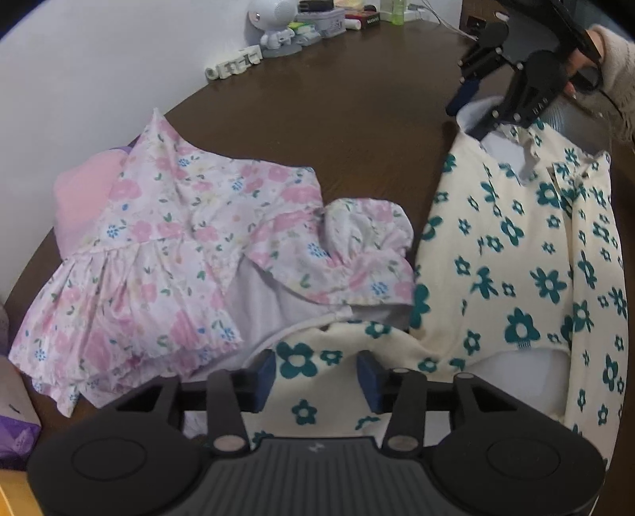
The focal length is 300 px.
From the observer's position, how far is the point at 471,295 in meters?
0.181

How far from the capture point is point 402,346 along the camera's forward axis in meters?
0.147

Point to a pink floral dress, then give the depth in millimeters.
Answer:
[178, 237], 203 millimeters

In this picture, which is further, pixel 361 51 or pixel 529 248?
pixel 361 51

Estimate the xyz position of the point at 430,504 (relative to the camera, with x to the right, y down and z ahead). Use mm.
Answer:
(20, 39, 40)

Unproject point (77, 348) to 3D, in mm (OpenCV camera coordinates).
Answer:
(-166, 43, 152)

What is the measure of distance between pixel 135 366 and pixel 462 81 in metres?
0.413

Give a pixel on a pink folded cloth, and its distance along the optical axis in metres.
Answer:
(84,191), 0.210 metres

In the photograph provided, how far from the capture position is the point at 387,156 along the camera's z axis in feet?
0.858

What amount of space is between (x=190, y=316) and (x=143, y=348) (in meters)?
0.039

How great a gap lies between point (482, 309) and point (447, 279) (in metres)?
0.033

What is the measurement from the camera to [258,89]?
357mm

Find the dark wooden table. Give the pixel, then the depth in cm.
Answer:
(356,119), 29.6 cm

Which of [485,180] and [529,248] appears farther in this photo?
[485,180]

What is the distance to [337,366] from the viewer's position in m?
0.154

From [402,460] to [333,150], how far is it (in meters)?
0.277

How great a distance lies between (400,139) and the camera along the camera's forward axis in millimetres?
275

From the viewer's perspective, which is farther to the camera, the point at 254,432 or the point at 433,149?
the point at 433,149

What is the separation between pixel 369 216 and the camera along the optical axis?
211 mm

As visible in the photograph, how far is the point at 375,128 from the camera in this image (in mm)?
285
